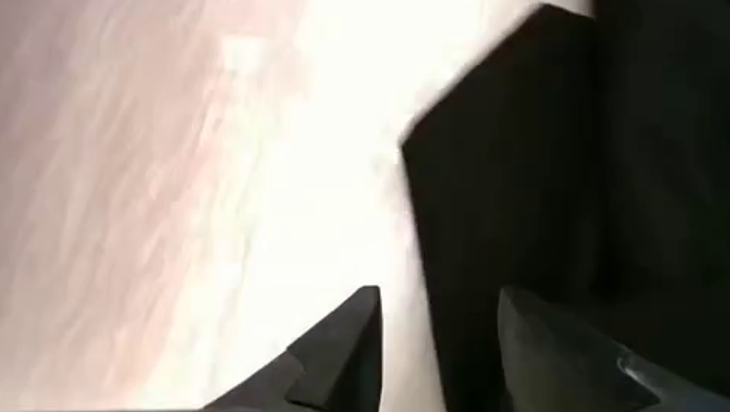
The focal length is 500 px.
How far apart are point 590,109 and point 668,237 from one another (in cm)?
5.7

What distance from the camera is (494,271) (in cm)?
18.0

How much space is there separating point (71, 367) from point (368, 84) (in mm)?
148

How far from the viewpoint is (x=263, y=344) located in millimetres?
177

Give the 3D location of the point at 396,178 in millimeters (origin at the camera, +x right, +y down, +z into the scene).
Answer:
(12, -10, 188)

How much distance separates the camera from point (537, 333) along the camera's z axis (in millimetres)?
81

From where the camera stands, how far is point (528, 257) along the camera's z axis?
0.593ft

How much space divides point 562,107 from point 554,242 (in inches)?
2.12

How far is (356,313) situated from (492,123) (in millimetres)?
126

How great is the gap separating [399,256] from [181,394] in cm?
9.0

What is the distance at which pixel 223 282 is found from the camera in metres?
0.18

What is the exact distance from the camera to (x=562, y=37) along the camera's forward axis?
7.87 inches

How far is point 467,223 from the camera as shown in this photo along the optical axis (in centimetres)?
18.4

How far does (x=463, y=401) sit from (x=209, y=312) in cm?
9.5

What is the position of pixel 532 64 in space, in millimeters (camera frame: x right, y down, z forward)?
(67, -56, 198)

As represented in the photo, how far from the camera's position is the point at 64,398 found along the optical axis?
0.18m

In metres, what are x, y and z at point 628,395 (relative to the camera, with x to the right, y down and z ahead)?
(0.032, 0.023, 0.058)

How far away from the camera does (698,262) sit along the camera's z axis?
17.6 centimetres
